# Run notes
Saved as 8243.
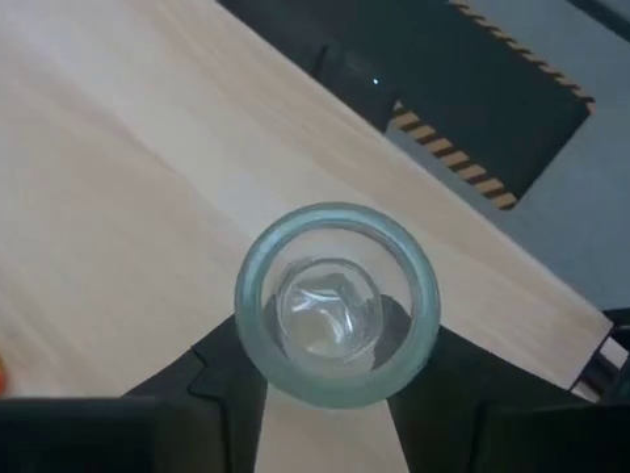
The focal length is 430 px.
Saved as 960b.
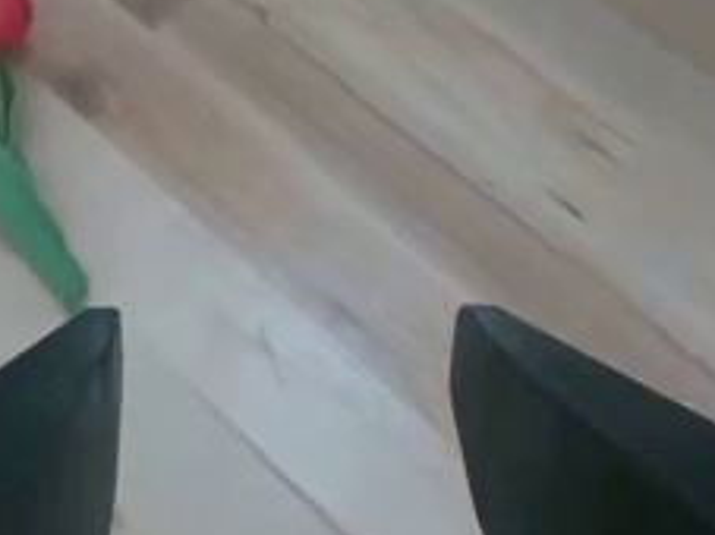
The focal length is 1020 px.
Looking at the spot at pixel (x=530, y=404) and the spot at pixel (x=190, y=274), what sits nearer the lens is the spot at pixel (x=530, y=404).
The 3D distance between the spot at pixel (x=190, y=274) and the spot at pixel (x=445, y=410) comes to 95 mm.
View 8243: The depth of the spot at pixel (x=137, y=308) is 199 mm.
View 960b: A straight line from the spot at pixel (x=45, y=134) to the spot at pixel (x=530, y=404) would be 298 mm long.
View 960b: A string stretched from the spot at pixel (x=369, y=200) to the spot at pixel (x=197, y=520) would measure 125 mm.
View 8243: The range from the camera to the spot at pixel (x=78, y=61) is 228 mm.
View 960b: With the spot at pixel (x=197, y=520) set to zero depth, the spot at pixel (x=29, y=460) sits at -253 mm.
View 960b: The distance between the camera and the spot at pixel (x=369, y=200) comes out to 368 mm.
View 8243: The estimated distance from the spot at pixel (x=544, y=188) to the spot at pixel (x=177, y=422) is 1507 mm.
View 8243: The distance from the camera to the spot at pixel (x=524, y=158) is 1348 mm.
